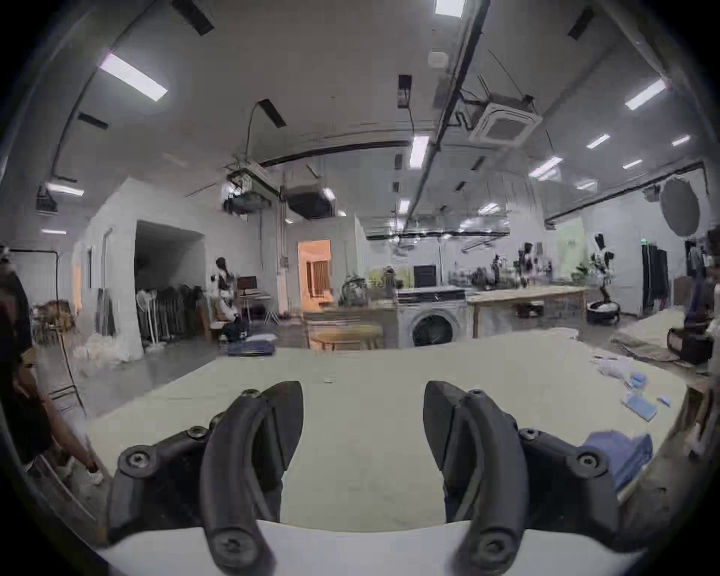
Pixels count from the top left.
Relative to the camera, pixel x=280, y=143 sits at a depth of 5.16 metres.
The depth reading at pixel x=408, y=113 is 4.31 metres.
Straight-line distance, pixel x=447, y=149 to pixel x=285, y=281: 7.07 metres.
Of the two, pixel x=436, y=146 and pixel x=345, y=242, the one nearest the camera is pixel x=436, y=146.
